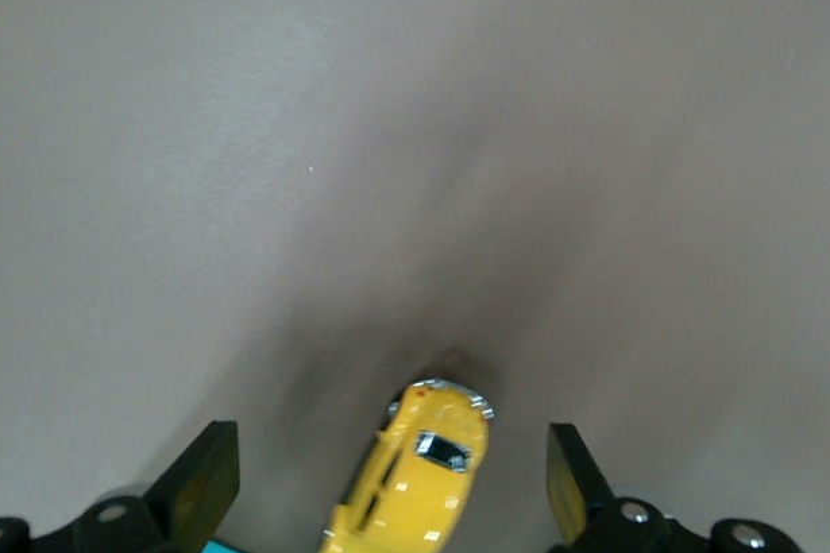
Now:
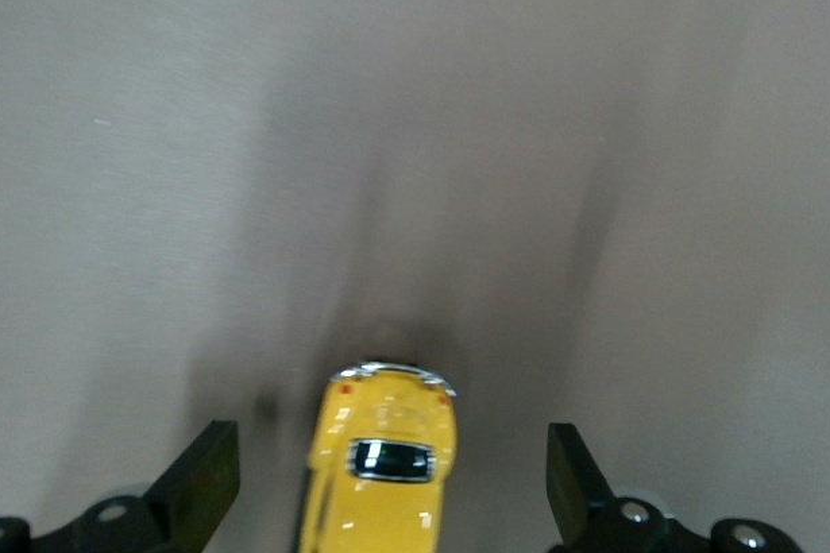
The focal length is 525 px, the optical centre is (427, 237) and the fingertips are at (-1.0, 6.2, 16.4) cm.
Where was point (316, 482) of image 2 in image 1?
[385, 451]
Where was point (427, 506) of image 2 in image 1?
[458, 490]
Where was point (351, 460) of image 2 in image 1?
[415, 443]
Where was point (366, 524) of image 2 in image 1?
[416, 490]
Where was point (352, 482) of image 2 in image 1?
[413, 458]
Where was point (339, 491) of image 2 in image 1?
[402, 462]
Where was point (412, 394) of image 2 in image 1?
[462, 408]
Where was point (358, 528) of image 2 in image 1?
[409, 492]
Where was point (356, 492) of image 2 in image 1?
[413, 465]
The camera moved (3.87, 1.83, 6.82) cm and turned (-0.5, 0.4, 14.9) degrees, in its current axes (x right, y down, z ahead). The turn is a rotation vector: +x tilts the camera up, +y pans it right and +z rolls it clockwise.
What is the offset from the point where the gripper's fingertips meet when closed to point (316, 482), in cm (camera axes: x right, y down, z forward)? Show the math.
In image 1: (385, 451)
Lens distortion: small
With the camera's turn undone = (385, 451) rotated by (0.5, -0.4, -14.9) degrees = (437, 450)
Shift in x = 437 - 316 = 121 px
Pixels from centre = 437 - 427 = 10 px
Depth = (focal length × move right - pixels from centre × move ahead) / shift = (525 × 3.87 - 10 × 6.82) / 121 = (2031.75 - 68.2) / 121 = 1963.55 / 121 = 16.2 cm
Right of the camera = (x - centre x) × depth / focal length = (316 - 427) × 16.2 / 525 = -3.4 cm
Down from the camera = (y - centre y) × depth / focal length = (482 - 237) × 16.2 / 525 = 7.6 cm
Offset = (right, down, depth) - fingertips = (-3.4, 7.6, 16.2) - (-1.0, 6.2, 16.4) = (-2.4, 1.4, -0.2) cm
If I closed now, would that point be between the fingertips? maybe
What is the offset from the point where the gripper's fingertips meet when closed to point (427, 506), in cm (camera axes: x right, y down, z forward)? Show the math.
In image 1: (458, 490)
Lens distortion: small
With the camera's turn undone = (458, 490) rotated by (0.5, -0.4, -14.9) degrees = (517, 468)
Shift in x = 517 - 427 = 90 px
Pixels from centre = 517 - 427 = 90 px
Depth = (focal length × move right - pixels from centre × move ahead) / shift = (525 × 3.87 - 90 × 6.82) / 90 = (2031.75 - 613.8) / 90 = 1417.95 / 90 = 15.8 cm
Right of the camera = (x - centre x) × depth / focal length = (427 - 427) × 15.8 / 525 = 0.0 cm
Down from the camera = (y - centre y) × depth / focal length = (506 - 237) × 15.8 / 525 = 8.1 cm
Offset = (right, down, depth) - fingertips = (0.0, 8.1, 15.8) - (-1.0, 6.2, 16.4) = (1.0, 1.9, -0.6) cm
If I closed now, would that point be between the fingertips? no
